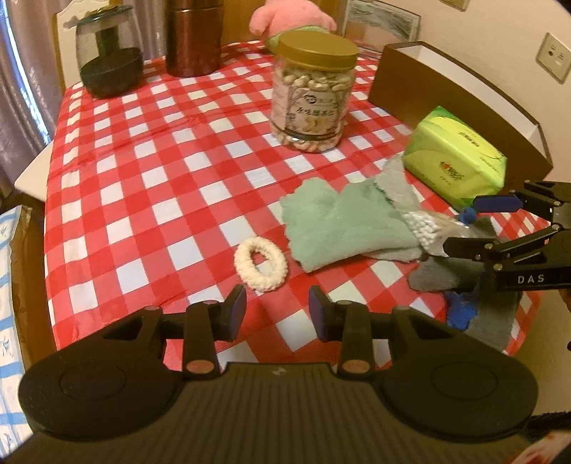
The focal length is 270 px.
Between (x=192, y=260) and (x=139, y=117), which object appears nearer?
(x=192, y=260)

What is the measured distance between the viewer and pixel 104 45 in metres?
0.300

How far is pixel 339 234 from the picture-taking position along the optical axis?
22.2 centimetres

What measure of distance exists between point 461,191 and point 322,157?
19.1 cm

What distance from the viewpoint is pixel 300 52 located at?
229mm

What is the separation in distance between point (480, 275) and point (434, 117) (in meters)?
0.206

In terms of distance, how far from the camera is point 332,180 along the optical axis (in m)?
0.312

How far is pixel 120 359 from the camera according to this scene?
5.6cm

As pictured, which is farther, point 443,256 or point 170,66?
point 170,66

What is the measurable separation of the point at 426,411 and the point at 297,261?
0.184m

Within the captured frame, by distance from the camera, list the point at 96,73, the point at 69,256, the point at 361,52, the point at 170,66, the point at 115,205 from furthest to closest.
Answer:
the point at 361,52 → the point at 170,66 → the point at 96,73 → the point at 115,205 → the point at 69,256

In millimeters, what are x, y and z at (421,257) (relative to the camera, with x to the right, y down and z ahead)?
(147, 33, 246)

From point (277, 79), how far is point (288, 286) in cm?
22.7

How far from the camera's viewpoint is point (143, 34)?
0.414 metres

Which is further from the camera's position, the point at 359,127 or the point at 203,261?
the point at 359,127

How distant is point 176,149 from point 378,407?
333mm

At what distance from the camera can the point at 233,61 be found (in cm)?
47.4

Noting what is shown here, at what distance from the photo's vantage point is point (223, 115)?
0.360 meters

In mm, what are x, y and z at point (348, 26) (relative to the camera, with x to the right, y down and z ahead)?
(178, -508, 525)

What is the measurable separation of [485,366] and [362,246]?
177 millimetres

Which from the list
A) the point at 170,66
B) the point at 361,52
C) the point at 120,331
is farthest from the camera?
the point at 361,52

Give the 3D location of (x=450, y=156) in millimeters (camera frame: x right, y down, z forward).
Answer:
(209, -84, 268)

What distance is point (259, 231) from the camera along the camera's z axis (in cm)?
25.8
